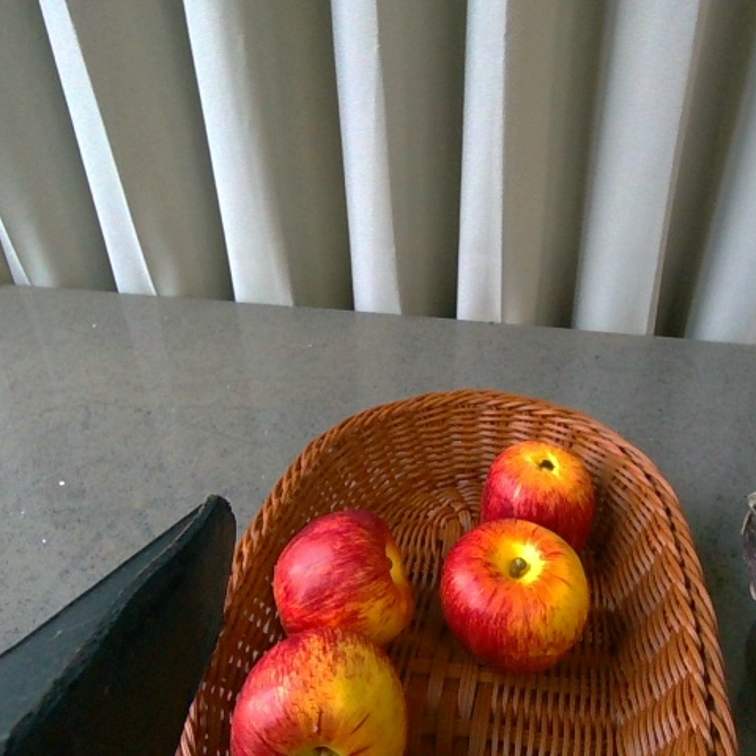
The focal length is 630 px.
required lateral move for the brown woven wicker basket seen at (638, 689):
Right
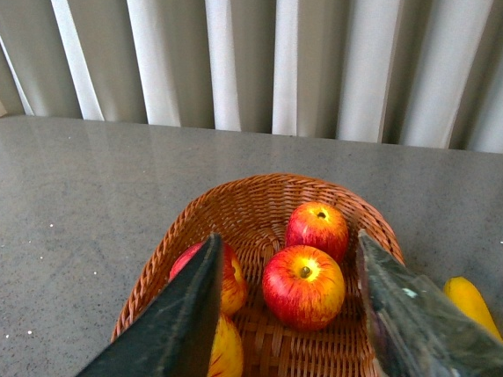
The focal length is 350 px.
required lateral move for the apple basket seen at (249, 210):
Left
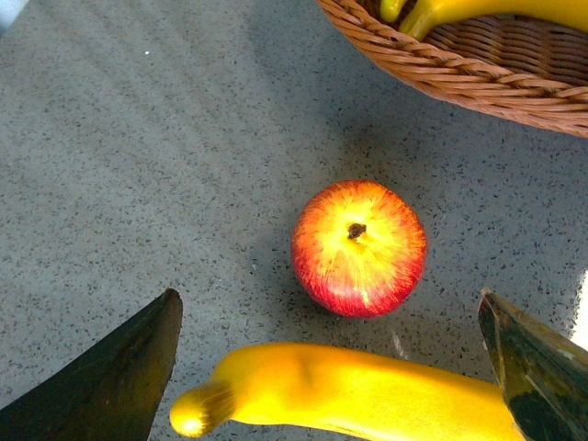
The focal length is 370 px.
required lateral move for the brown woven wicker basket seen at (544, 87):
Right
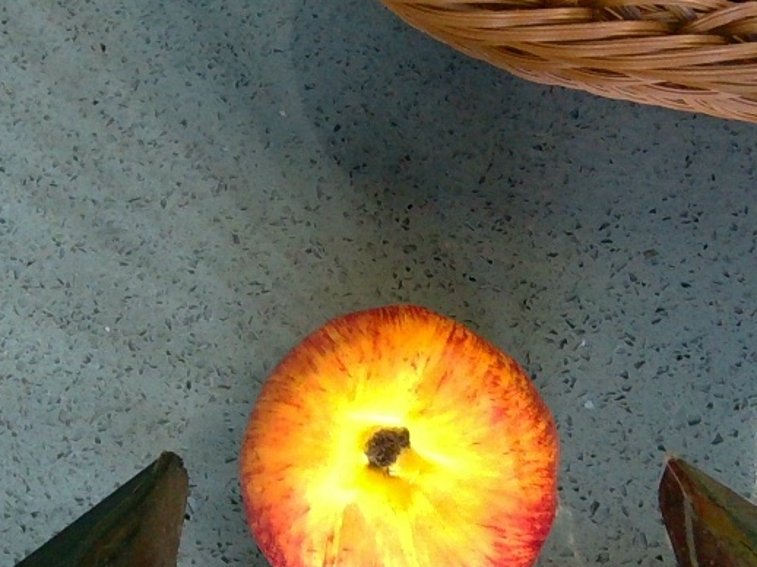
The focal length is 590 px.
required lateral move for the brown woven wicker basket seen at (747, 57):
Right
